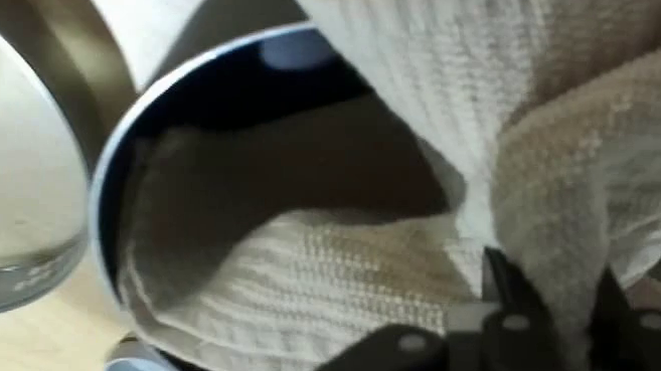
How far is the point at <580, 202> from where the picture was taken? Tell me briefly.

Approximately 5.4 inches.

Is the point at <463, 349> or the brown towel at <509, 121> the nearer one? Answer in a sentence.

I'd say the point at <463, 349>.

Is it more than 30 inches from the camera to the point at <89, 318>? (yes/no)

No.

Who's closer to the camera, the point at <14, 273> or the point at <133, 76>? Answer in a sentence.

The point at <133, 76> is in front.

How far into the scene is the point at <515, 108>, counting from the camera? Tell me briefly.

Depth: 6.0 inches.

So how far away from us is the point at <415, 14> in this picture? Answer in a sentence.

The depth is 5.9 inches.

